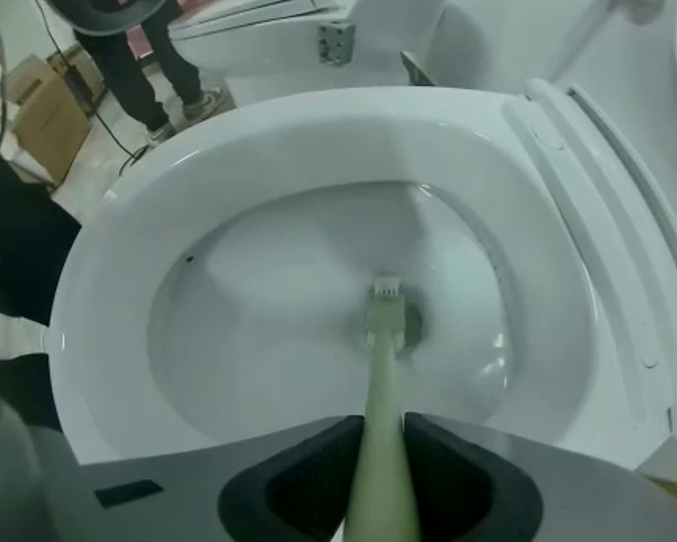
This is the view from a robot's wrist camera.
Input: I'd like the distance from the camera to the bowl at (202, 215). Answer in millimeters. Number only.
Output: 221
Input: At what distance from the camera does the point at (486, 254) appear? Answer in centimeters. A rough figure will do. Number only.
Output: 25
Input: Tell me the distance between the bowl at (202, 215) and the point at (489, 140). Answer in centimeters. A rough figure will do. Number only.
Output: 27
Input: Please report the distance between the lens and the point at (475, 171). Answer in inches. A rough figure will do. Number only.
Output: 8
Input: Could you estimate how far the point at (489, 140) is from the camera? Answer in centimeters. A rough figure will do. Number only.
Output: 17
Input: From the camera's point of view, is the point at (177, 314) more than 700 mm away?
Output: no
